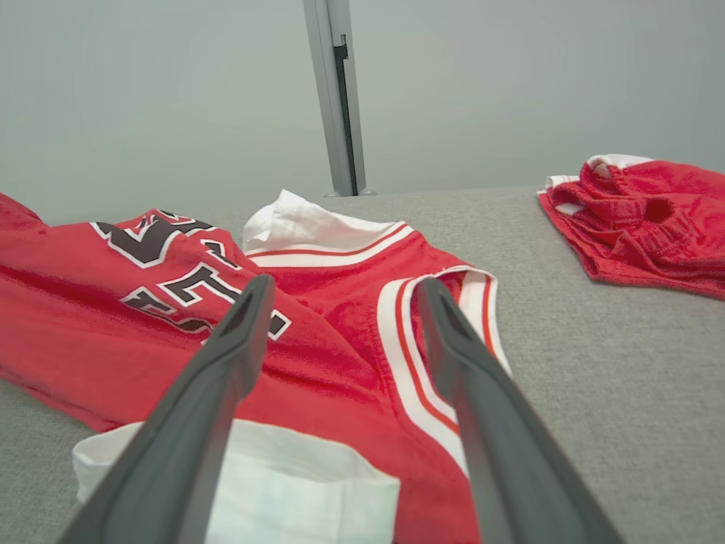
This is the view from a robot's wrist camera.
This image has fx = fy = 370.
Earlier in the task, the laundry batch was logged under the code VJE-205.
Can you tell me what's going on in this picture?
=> Two dark gripper fingers reach over red and white clothing laid on a grey fabric-like surface, with a pale wall or panel behind.
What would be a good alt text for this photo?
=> Gripper fingers above rumpled red and white clothes on a grey surface.
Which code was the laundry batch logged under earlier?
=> The laundry batch was logged under VJE-205.
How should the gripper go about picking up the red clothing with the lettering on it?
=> Pinch a raised fold of the fabric gently and lift slowly so it doesn't snag or slip.
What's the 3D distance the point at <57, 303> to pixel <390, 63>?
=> That's roughly 54.9 cm.
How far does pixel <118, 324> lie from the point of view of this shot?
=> Estimated at 19.1 cm.
